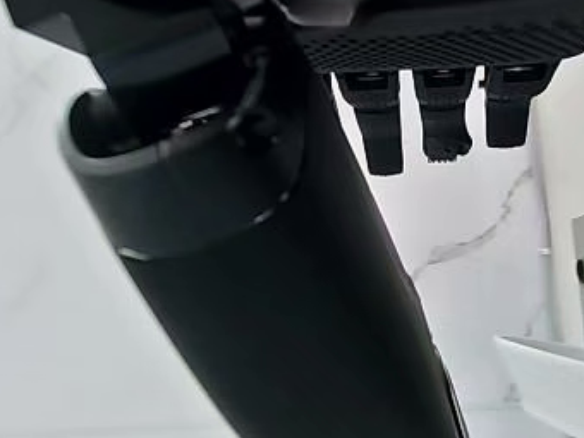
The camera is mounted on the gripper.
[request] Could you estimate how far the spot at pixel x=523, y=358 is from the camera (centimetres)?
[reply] Somewhere near 23.9 centimetres.
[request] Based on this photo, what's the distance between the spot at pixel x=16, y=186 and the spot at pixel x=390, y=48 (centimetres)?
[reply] That's roughly 60.5 centimetres.
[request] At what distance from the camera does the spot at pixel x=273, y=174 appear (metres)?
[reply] That's 0.063 metres.
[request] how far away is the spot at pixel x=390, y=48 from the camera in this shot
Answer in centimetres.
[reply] That's 7.0 centimetres.
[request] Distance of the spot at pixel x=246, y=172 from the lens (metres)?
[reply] Looks like 0.062 metres.
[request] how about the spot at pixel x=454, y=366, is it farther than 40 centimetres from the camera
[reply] yes
